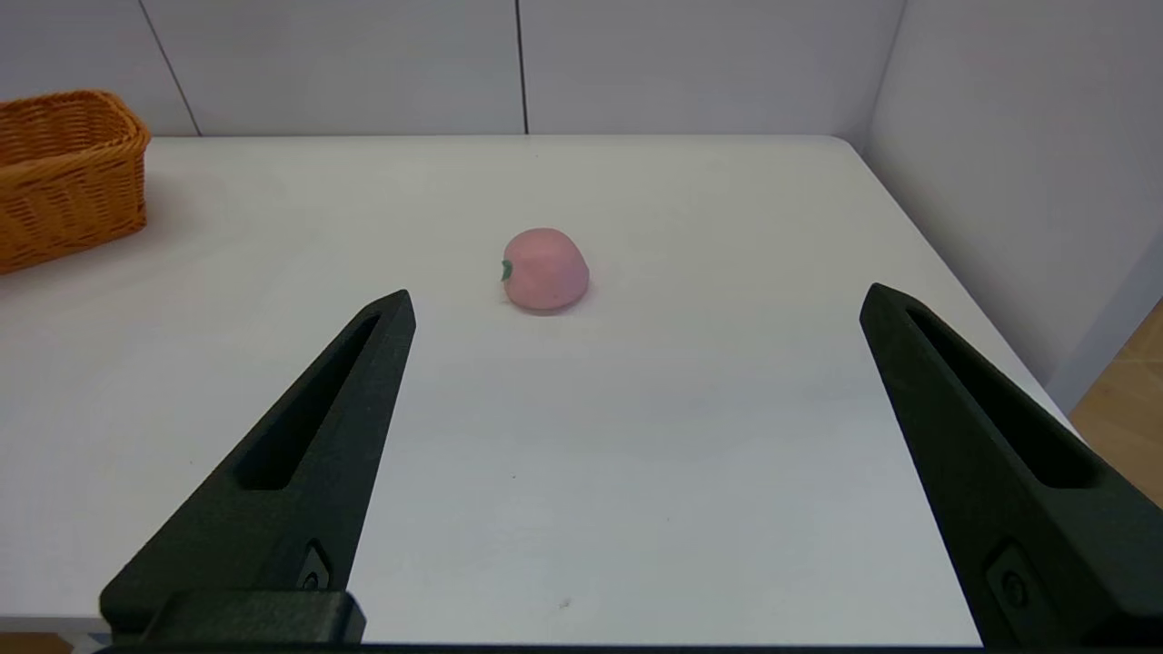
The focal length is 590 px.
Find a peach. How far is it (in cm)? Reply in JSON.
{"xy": [545, 270], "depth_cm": 42.7}
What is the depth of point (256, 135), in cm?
69.3
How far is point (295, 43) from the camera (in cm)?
61.5
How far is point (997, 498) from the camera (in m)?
0.079
